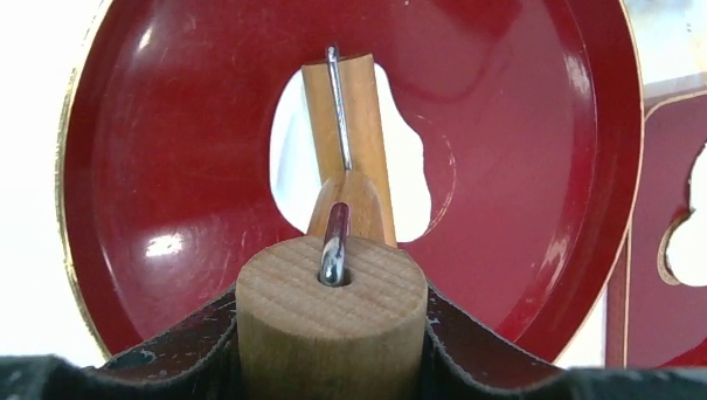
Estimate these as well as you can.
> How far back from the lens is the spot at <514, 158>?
Roughly 288 mm from the viewpoint.
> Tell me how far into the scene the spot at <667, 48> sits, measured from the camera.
Roughly 326 mm from the viewpoint.
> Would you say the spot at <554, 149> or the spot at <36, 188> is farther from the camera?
The farther one is the spot at <554, 149>.
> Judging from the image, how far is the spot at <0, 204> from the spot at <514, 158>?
I get 248 mm.
